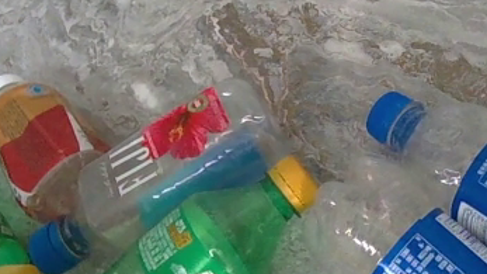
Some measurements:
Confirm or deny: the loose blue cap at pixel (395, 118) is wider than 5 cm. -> No
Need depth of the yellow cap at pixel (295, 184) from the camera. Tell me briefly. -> Depth: 29 cm.
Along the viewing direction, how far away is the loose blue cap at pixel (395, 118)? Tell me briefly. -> Maybe 30 cm.
